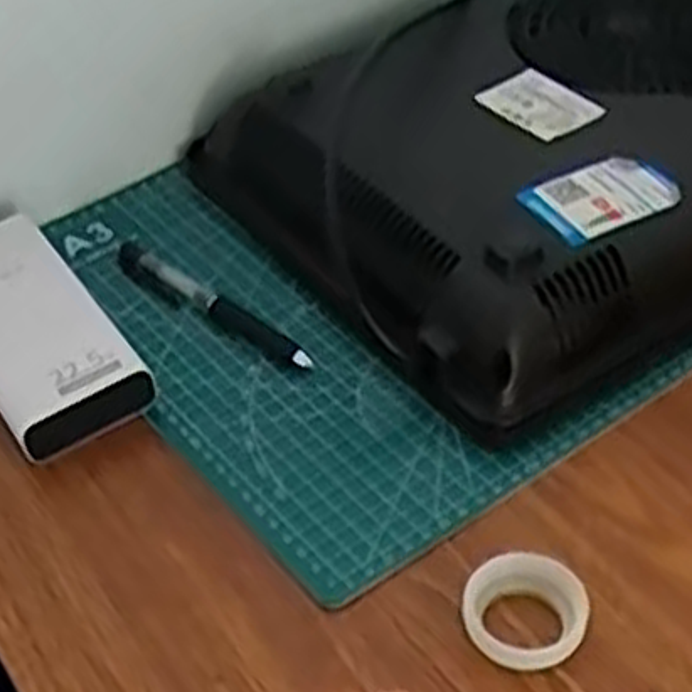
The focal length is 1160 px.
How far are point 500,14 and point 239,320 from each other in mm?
251

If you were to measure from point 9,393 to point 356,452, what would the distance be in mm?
163

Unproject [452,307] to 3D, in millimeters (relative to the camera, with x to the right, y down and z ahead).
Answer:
(47, -17, 526)

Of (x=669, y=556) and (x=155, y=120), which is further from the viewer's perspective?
(x=155, y=120)

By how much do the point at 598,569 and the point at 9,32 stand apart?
1.122 ft

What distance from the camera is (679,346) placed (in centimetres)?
55.5

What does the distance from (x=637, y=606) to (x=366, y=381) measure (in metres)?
0.162

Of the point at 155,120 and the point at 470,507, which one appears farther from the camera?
the point at 155,120

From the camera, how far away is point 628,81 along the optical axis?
62.4 cm

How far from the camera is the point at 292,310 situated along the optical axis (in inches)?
22.96

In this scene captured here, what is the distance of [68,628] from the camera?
453 mm

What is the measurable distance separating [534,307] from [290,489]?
0.132 meters

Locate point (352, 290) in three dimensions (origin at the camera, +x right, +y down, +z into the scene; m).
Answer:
(0.003, -0.025, 0.527)

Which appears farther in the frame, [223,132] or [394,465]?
[223,132]

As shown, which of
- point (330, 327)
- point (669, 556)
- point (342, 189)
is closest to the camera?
point (669, 556)

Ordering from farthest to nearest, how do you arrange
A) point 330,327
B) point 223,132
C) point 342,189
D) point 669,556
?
point 223,132
point 330,327
point 342,189
point 669,556

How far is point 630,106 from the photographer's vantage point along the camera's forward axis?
2.004ft

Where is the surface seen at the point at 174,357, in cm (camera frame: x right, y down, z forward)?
(-8.4, 0.6, 56.1)

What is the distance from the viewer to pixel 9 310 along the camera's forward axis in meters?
0.553

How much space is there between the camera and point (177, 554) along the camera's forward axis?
47.8cm

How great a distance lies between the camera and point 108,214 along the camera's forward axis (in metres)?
0.647

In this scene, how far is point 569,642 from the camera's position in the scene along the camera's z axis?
43.5 centimetres

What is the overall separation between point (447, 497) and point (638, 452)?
8.8cm
